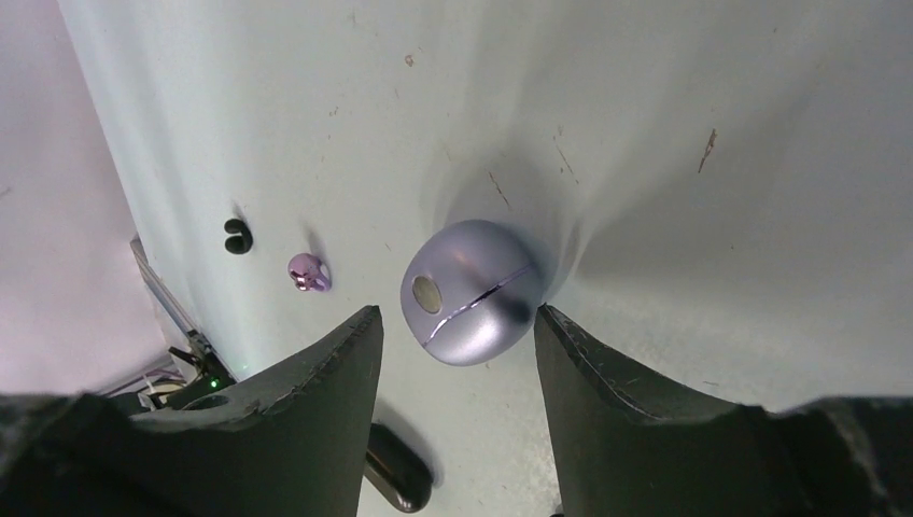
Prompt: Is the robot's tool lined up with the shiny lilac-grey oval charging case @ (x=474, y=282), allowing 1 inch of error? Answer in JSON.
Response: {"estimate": true}

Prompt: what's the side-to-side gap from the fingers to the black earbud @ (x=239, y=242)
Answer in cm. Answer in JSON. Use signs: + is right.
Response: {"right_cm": -16.3}

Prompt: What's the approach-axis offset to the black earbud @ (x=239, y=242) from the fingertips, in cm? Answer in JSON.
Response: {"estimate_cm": 14.5}

